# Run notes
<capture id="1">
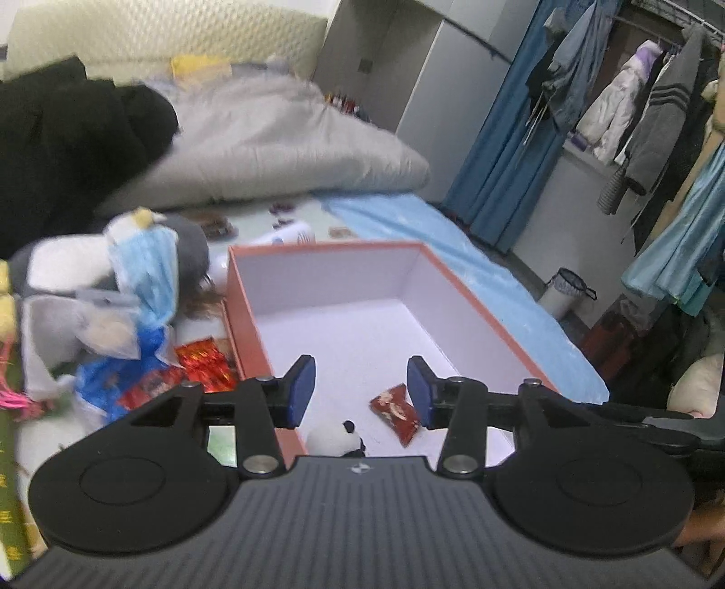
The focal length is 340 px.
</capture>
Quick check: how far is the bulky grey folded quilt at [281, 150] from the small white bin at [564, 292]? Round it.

around 182 cm

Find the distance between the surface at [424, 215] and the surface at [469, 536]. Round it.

around 95 cm

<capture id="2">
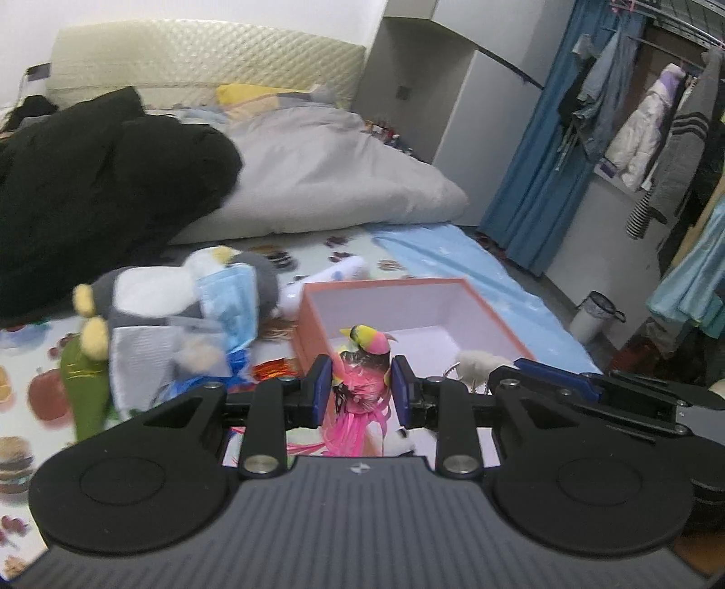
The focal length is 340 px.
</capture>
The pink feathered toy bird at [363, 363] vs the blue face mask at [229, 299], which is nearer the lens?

the pink feathered toy bird

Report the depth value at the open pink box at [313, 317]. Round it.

around 44 cm

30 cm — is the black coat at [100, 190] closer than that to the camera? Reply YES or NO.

NO

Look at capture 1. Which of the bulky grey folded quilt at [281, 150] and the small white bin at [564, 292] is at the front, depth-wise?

the bulky grey folded quilt

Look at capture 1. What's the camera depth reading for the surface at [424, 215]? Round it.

around 94 cm

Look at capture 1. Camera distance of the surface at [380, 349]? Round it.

around 49 cm

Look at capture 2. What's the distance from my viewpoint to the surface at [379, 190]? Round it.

around 85 cm

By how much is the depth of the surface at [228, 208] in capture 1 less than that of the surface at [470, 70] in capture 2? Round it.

91 cm

